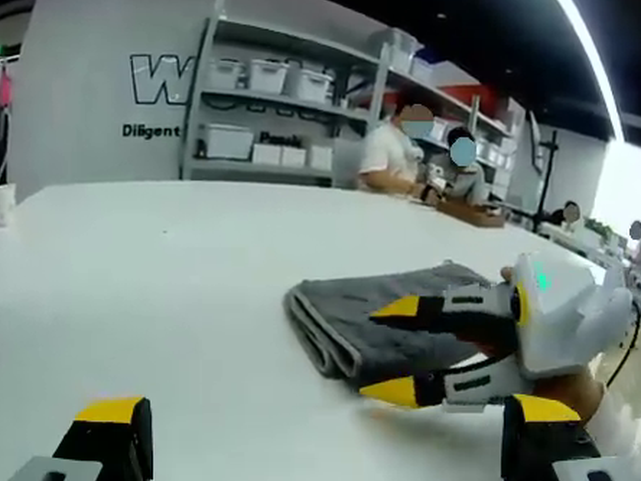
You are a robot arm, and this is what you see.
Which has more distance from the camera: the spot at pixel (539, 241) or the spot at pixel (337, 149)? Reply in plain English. My answer is the spot at pixel (337, 149).
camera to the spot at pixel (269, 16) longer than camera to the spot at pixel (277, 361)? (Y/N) Y
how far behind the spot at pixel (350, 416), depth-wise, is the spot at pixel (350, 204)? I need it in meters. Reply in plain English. That's about 0.88 meters.
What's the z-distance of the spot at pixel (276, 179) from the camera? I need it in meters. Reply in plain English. Roughly 2.97 meters.
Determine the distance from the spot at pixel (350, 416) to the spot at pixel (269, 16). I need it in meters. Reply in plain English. approx 3.22 meters
